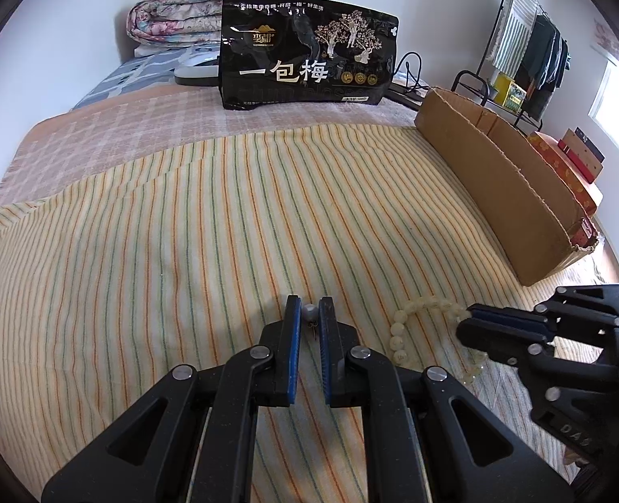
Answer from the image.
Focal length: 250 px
I'm wondering how far the pearl earring at pixel (310, 312) is from the striped sheet at pixel (185, 236).
(A) 8.7 cm
(B) 18.4 cm
-> (A) 8.7 cm
How far away from the viewer does point (405, 214) sit?
(A) 10.0 cm
(B) 31.8 cm
(C) 17.8 cm
-> (C) 17.8 cm
what depth is the pearl earring at pixel (310, 312) at
(A) 11.7 cm
(B) 3.0 cm
(C) 23.2 cm
(D) 5.9 cm
-> (A) 11.7 cm
From where this photo was taken, how far away is the striped sheet at pixel (185, 236)?
(A) 13.8 cm
(B) 22.7 cm
-> (A) 13.8 cm
In this image, which is closer: point (229, 119) or point (147, 160)?
(A) point (147, 160)
(B) point (229, 119)
-> (A) point (147, 160)
Can you tell how far point (314, 441) is from the camera?
(A) 8.9 cm
(B) 12.9 cm
(C) 6.1 cm
-> (A) 8.9 cm
Quick one: depth of point (267, 285)?
(A) 7.1 cm
(B) 13.0 cm
-> (B) 13.0 cm
